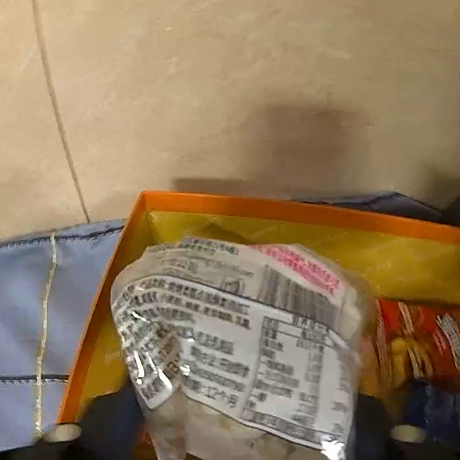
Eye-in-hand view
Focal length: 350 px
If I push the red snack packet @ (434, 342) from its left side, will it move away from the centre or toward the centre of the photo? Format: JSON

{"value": "away from the centre"}

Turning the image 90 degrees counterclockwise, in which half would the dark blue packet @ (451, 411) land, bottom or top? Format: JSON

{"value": "top"}

